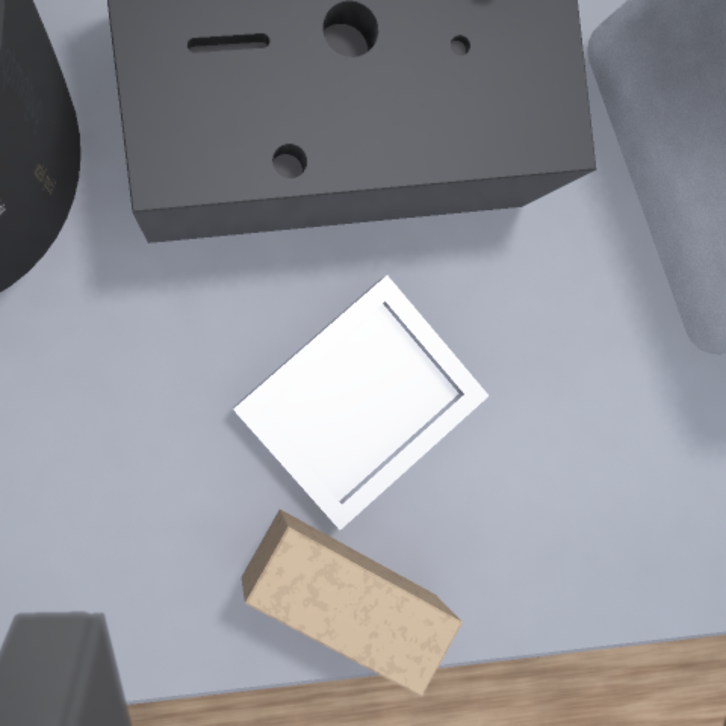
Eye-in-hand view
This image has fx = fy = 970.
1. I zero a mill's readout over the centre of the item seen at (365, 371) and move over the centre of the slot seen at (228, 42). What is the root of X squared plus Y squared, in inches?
5 inches
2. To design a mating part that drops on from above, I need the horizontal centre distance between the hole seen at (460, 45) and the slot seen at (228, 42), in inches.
3 inches
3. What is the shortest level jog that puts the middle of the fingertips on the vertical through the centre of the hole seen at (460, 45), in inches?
6 inches
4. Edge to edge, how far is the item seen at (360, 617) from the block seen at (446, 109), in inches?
4 inches
